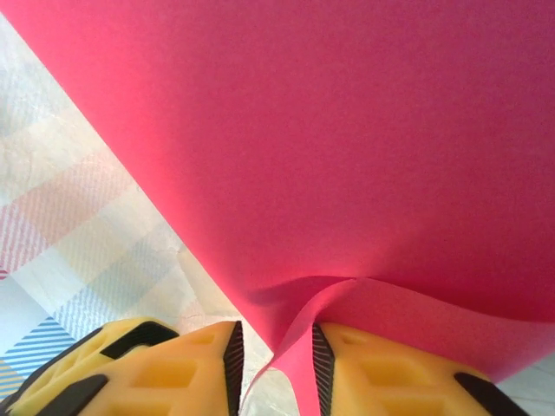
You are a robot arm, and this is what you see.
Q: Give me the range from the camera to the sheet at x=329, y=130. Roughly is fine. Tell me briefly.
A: Its depth is about 5 cm.
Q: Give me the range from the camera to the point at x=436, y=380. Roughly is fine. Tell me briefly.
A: Its depth is about 6 cm.
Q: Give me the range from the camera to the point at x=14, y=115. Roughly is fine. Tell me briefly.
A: Its depth is about 12 cm.
